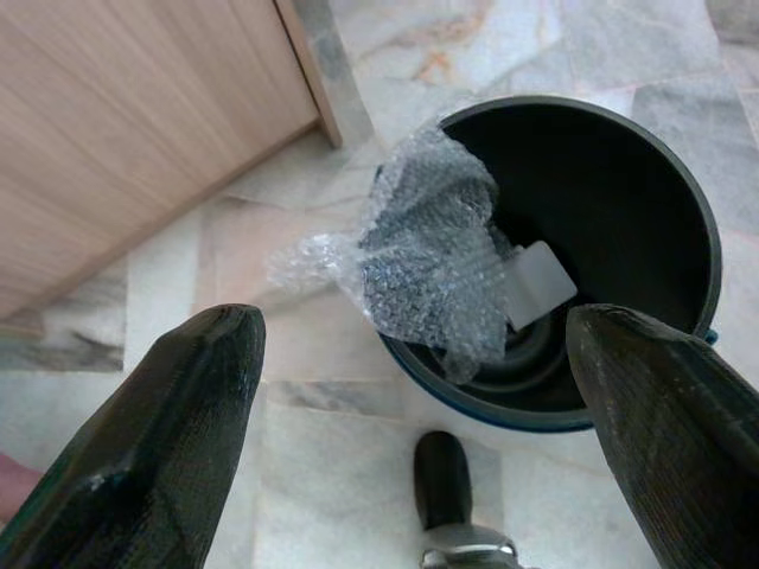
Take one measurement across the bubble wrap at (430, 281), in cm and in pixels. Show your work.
Actual size ≈ 18.8 cm
Endpoints: (367, 210), (498, 358)
Size in pixels = sqrt((498 - 367)^2 + (358 - 210)^2) = 198 px
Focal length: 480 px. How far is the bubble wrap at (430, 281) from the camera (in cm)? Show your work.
Depth = focal length * actual size / size in pixels = 480 * 18.8 / 198 = 45.6 cm
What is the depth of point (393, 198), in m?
0.431
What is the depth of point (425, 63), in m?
0.807
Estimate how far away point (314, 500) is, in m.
0.638
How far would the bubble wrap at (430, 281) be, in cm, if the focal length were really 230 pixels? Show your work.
Depth = focal length * actual size / size in pixels = 230 * 18.8 / 198 = 21.8 cm
